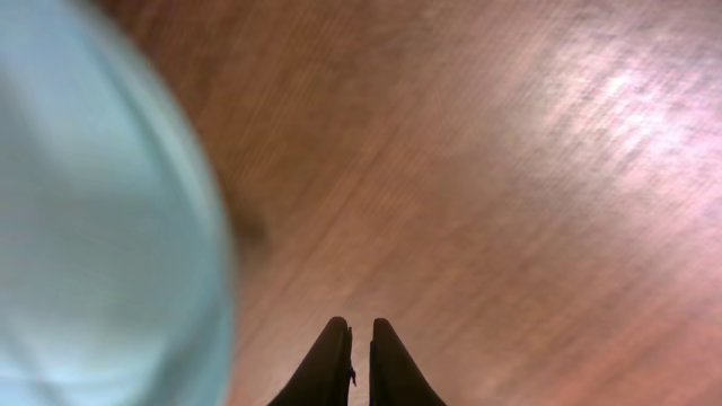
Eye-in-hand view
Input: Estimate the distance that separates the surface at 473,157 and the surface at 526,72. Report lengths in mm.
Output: 31
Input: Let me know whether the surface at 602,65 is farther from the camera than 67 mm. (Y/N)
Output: Y
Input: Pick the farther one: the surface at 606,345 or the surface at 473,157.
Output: surface at 606,345
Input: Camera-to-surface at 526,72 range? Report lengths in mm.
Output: 114
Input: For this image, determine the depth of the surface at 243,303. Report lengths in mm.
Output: 148
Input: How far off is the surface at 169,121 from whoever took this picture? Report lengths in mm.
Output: 115
